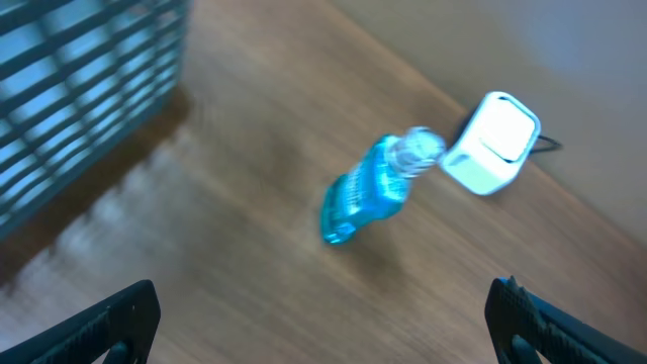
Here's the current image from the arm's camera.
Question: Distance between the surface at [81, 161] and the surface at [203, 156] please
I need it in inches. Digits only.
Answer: 4.5

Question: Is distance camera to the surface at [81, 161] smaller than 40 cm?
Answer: yes

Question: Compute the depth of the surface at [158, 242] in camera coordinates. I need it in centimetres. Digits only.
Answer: 31.2

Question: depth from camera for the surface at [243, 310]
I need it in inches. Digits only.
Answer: 12.4

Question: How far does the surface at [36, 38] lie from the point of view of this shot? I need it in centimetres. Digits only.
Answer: 15.8

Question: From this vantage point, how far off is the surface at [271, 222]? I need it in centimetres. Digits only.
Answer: 36.1

